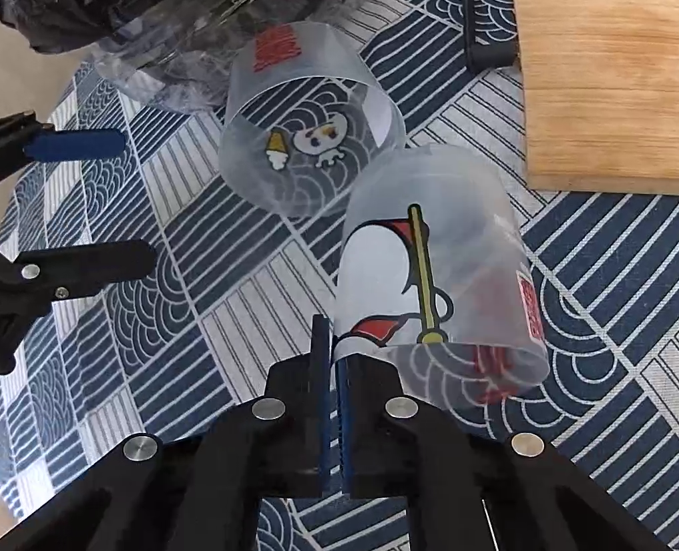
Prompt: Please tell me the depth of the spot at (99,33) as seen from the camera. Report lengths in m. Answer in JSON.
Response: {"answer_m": 0.156}

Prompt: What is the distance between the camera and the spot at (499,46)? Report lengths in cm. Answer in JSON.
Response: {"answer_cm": 16.9}

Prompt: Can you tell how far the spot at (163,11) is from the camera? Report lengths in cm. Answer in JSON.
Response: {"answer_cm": 15.4}

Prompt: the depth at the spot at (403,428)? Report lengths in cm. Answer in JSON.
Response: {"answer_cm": 7.7}

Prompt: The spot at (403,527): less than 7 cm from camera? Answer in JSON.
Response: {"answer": false}

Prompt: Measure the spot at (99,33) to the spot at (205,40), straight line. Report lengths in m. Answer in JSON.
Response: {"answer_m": 0.058}

